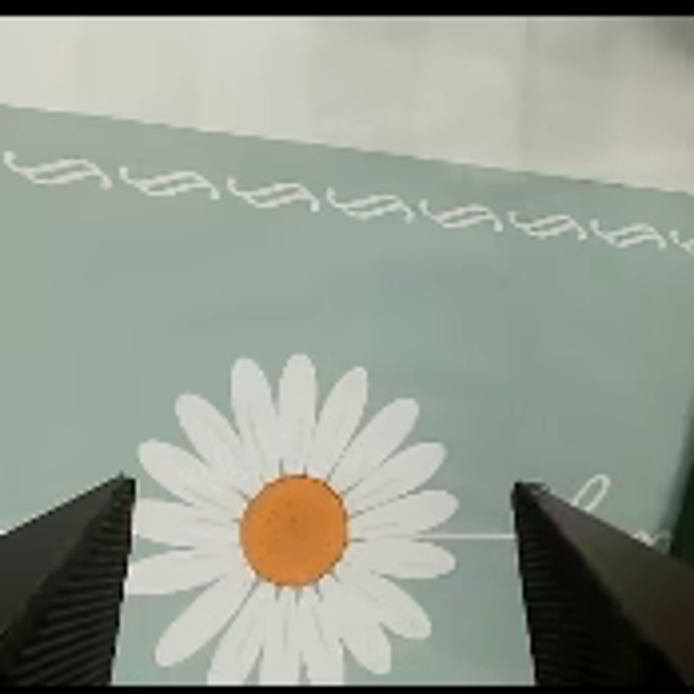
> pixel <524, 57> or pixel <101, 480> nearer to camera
Pixel <101, 480>.
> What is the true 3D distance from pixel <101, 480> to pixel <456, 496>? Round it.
5 in.
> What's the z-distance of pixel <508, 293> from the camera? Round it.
14 in.
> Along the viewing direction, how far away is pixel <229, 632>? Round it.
12 in.
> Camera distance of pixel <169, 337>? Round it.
12 in.
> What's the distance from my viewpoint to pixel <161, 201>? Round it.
12 in.
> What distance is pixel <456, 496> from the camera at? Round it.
13 in.
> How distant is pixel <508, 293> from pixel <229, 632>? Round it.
6 in.
